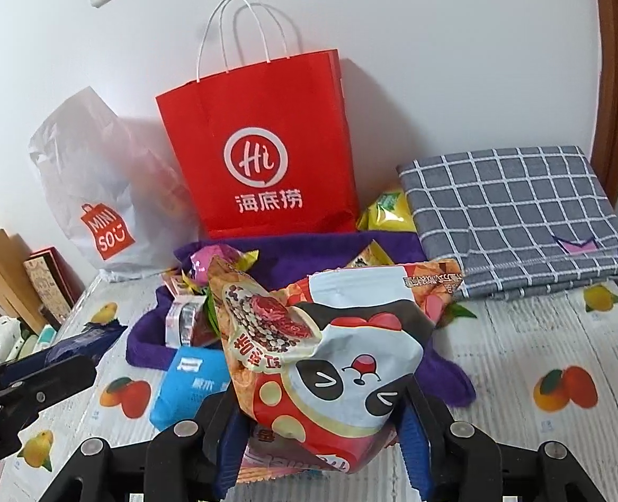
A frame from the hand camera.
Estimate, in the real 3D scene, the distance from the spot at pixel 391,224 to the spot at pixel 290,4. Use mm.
350 mm

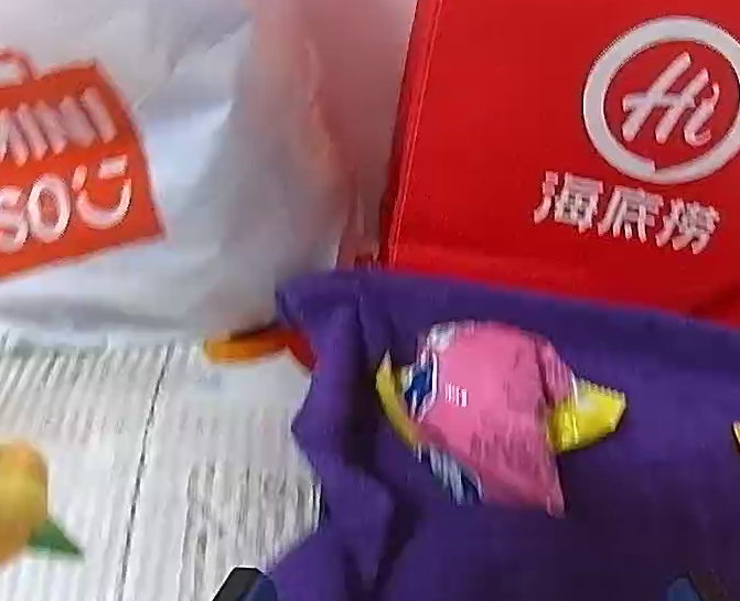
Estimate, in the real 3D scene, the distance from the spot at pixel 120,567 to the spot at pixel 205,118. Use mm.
174 mm

